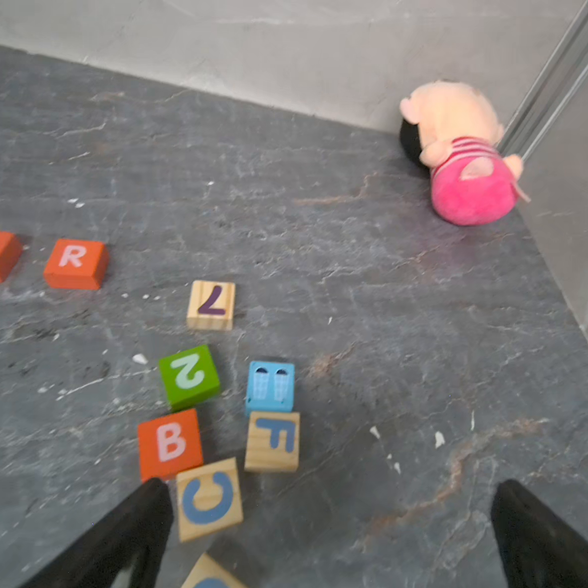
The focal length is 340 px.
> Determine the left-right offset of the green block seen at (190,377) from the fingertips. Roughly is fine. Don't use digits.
Nine centimetres left.
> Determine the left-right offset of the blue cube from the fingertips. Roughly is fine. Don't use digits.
Four centimetres left.
